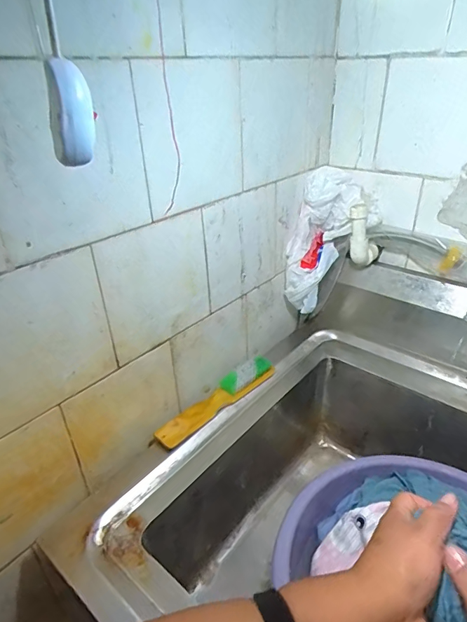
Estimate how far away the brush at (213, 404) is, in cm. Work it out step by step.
Edge pixels: (158, 443), (269, 360)
Actual span across the view ≈ 19.3 cm
Apparent span = √((269 - 158)² + (443 - 360)²) = 139 px
Focal length ≈ 400 px
Distance from the camera = focal length · actual span / apparent span = 400 · 19.3 / 139 = 55.5 cm
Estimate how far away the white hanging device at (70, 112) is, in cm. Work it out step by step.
Edge pixels: (67, 59), (78, 166)
Actual span across the view ≈ 6.0 cm
Apparent span = √((78 - 67)² + (166 - 59)²) = 108 px
Distance from the camera = focal length · actual span / apparent span = 400 · 6.0 / 108 = 22.2 cm
